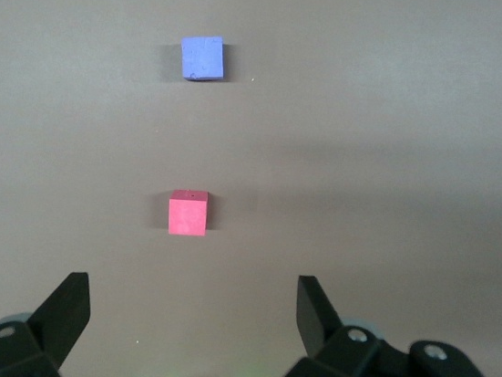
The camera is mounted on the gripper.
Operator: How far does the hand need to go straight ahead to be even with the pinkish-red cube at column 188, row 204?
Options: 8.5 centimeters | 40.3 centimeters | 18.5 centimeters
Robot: 40.3 centimeters
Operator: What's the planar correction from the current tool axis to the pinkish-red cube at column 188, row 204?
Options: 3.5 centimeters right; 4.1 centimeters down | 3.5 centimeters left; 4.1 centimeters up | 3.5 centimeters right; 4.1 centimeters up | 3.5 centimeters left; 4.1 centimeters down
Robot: 3.5 centimeters left; 4.1 centimeters down
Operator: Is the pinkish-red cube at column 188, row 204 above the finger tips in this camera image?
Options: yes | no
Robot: yes
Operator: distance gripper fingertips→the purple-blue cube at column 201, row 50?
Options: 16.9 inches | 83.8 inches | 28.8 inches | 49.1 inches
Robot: 16.9 inches
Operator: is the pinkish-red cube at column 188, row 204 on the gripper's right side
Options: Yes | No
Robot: No
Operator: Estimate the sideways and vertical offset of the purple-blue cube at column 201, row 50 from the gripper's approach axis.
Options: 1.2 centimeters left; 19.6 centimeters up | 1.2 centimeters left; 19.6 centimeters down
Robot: 1.2 centimeters left; 19.6 centimeters up
